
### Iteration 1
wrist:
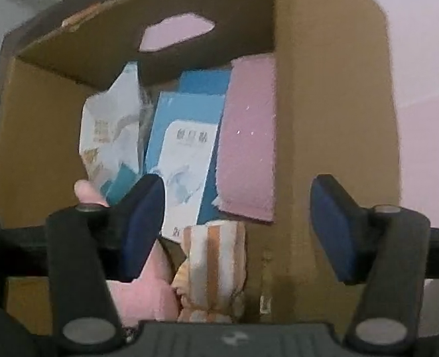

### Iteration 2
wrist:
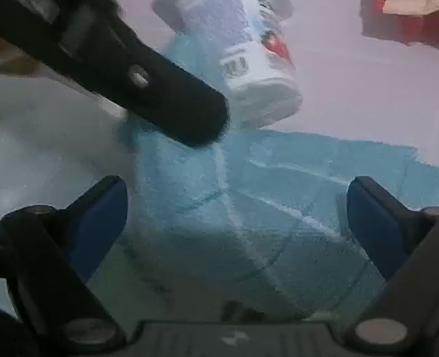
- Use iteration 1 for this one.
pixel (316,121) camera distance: 19.6 cm.
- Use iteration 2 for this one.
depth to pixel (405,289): 7.0 cm.
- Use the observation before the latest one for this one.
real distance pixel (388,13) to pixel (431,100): 6.4 cm.
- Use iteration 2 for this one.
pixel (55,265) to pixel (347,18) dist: 18.2 cm.
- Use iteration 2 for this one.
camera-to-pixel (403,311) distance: 6.6 cm.
